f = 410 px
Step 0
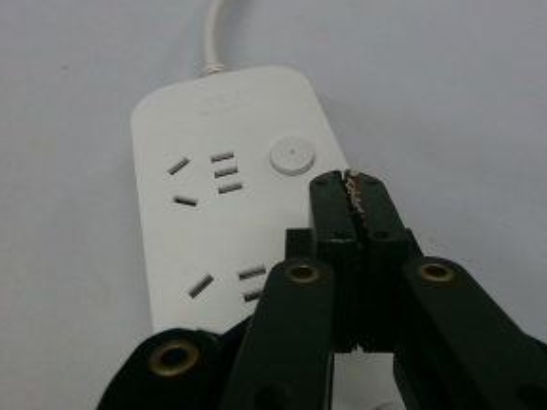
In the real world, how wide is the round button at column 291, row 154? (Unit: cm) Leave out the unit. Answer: 1.4
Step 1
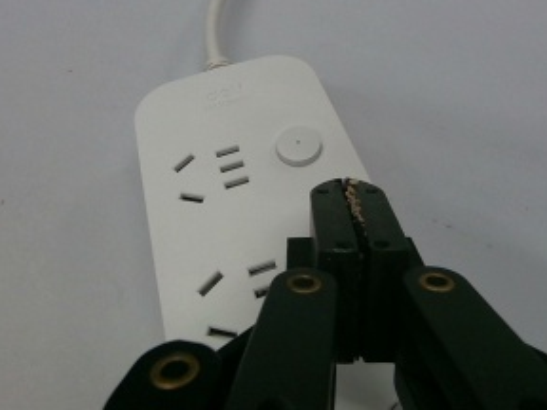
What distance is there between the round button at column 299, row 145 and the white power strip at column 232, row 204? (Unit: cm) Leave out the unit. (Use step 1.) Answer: 2.7
